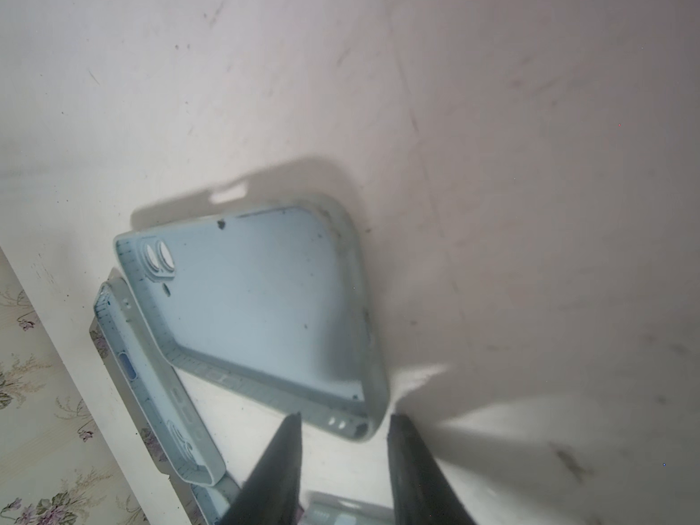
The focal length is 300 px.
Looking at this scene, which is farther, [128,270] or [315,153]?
[128,270]

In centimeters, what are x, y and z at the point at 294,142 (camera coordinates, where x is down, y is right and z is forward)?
(-3.1, -1.5, 8.3)

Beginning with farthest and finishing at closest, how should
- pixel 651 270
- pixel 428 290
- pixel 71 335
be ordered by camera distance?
pixel 71 335
pixel 428 290
pixel 651 270

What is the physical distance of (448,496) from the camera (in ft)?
0.209

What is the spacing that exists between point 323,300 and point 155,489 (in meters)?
0.494

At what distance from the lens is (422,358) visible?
8.4cm

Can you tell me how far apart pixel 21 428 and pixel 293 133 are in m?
0.795

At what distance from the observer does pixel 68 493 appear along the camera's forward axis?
1.799ft

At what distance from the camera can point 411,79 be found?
62 mm

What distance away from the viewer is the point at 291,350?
11.4 cm

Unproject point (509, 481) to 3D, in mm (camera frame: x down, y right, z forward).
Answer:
(54, 42, 82)

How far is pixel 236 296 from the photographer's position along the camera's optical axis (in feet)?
0.398

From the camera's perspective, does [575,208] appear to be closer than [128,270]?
Yes

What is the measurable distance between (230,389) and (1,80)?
28.0 cm

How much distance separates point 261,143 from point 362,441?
3.75 inches

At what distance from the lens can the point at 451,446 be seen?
3.50 inches

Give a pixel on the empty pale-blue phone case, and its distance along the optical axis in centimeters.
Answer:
[261, 309], 11.5 centimeters

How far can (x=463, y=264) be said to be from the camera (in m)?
0.069
